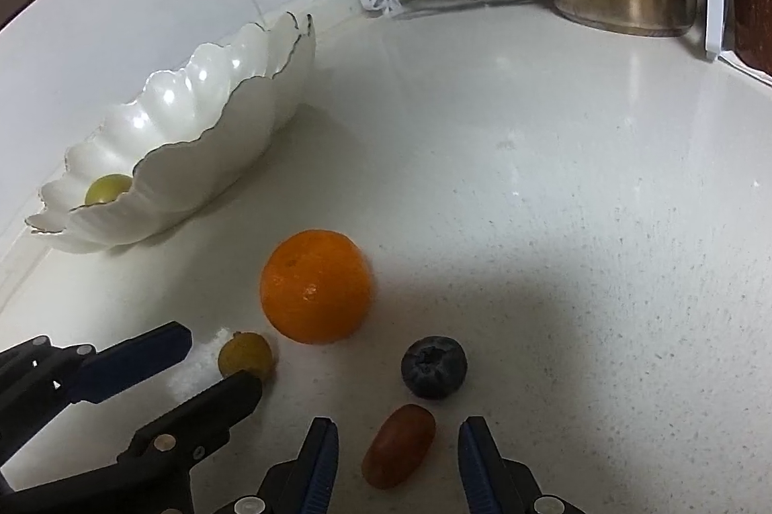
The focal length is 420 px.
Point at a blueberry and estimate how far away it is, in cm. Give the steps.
Pixel: (434, 363)
Edge pixels: (400, 367), (467, 367)
Apparent span = 467 - 400 = 67 px
Physical span ≈ 2.2 cm
Distance from the camera = focal length · physical span / apparent span = 420 · 2.2 / 67 = 13.8 cm
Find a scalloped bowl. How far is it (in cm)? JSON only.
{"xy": [203, 120], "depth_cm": 34.8}
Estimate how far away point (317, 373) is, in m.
0.16
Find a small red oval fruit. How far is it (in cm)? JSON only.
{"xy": [400, 444], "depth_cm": 12.4}
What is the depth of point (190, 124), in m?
0.35
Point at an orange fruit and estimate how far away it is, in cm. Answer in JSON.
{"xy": [315, 278], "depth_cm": 14.7}
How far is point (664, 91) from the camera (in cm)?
20.8
